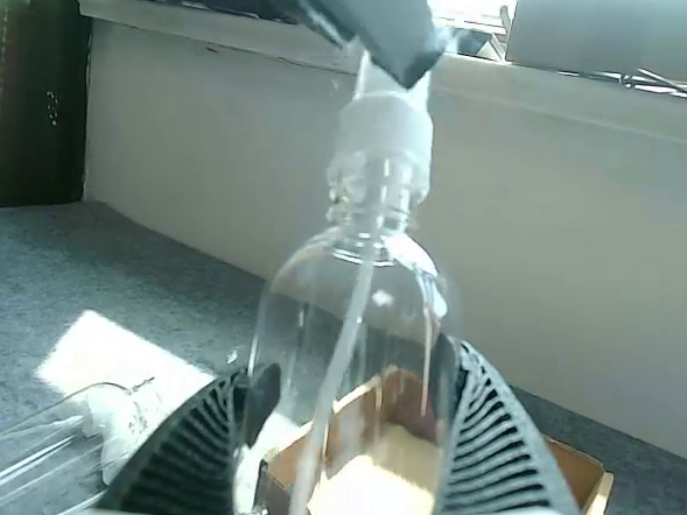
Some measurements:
From the lens, the bottle @ 352,309 is about 12.4 cm away.
Judging by eye, the spot at pixel 286,195 is 57.1 cm from the camera.
The bottle @ 352,309 and the spot at pixel 253,23 sit about 45.8 cm from each other.
Of the spot at pixel 563,55 and the spot at pixel 282,311, the camera is closer to the spot at pixel 282,311.
Seen from the camera, the spot at pixel 407,150 lies at a depth of 13.4 cm.
The photo places the spot at pixel 125,411 at a depth of 33.3 cm.
